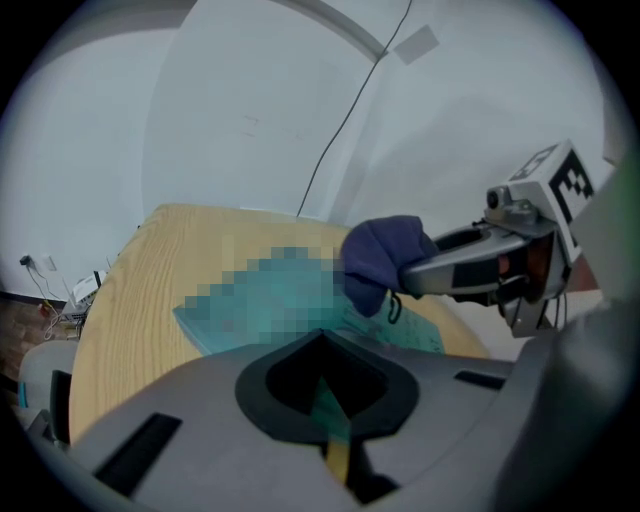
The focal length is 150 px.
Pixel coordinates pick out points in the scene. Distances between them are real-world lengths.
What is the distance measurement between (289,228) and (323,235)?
94 millimetres

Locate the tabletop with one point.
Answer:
(131,299)

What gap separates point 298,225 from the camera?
394 mm

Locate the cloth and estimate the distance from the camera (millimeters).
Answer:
(380,261), 112 millimeters

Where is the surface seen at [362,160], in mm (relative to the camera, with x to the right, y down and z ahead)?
(165, -366, 510)

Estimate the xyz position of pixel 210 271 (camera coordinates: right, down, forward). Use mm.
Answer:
(-133, 19, 160)

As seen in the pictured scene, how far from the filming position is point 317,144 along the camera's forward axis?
1.509 ft

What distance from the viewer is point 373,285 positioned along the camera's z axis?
11.9 cm

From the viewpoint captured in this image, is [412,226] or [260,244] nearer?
[412,226]

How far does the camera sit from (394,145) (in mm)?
434

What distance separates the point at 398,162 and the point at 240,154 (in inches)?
20.27

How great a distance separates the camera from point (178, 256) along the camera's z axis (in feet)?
0.51

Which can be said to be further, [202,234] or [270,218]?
[270,218]

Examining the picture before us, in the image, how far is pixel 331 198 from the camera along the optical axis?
57.4 cm

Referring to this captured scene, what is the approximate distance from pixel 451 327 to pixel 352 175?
22.54 inches

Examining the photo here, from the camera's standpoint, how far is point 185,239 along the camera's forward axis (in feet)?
0.60

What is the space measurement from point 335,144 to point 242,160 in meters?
0.33

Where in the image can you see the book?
(231, 312)

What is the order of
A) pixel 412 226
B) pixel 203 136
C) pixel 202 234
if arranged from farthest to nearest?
pixel 203 136, pixel 202 234, pixel 412 226

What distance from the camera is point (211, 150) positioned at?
33.3 centimetres
